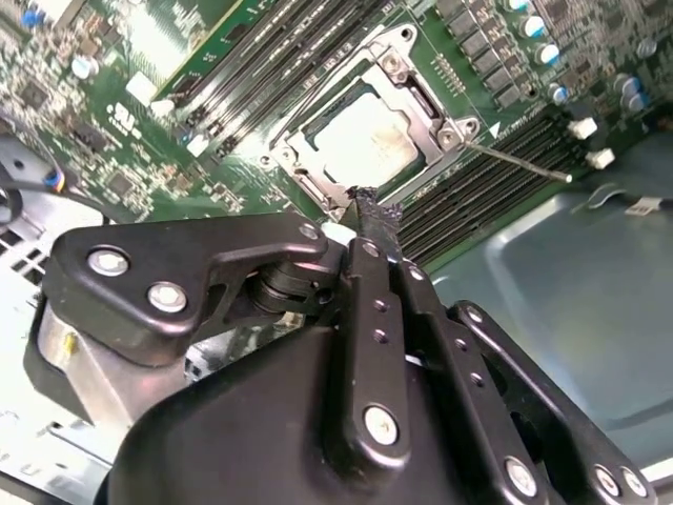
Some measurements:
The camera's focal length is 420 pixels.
Camera-to-point [121, 209] range, in inches?
9.6 inches
What's the as-the-crow-flies distance from point [637, 355] to point [323, 122], in inches?
6.5 inches
By what amount is point [588, 357] deeper than point [96, 228], in inches?
3.3 inches
How far off is point [654, 376] from whoever took this picture, in inches?
5.5 inches
What distance is point [637, 355] from the camera at, in inches?
5.8 inches
Distance of point [507, 276] from the lens, in inches?
8.6 inches
